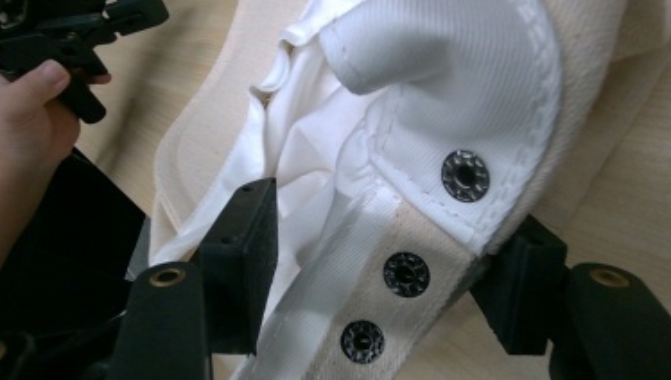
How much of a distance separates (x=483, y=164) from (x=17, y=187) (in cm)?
40.0

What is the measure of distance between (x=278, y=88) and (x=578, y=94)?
6.66 inches

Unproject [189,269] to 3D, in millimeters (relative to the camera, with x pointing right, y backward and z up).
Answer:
(-26, -68, -14)

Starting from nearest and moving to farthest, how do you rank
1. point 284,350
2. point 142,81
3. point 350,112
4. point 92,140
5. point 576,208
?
point 284,350 < point 576,208 < point 350,112 < point 142,81 < point 92,140

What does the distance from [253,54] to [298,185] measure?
0.362ft

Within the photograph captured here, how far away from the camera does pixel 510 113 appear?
7.7 centimetres

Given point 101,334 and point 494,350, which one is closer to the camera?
point 101,334

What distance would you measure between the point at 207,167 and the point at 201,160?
10 millimetres

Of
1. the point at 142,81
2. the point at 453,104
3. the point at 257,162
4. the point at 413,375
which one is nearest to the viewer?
the point at 453,104

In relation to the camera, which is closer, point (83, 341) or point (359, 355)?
point (83, 341)

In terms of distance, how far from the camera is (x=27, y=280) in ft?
1.373

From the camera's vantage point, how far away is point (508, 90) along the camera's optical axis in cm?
7.4

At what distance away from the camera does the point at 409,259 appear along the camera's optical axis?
0.096 m

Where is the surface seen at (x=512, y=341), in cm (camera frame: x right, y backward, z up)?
(3.4, -7.5, -2.9)

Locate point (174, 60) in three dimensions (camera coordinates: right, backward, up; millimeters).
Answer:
(-142, -339, 115)

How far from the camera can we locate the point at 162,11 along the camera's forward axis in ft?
0.949

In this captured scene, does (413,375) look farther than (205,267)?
Yes

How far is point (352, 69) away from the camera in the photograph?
0.086m

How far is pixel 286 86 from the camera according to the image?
214mm

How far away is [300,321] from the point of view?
10.3 cm

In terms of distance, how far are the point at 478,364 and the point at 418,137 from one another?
9.8 cm

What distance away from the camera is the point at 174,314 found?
0.058 metres
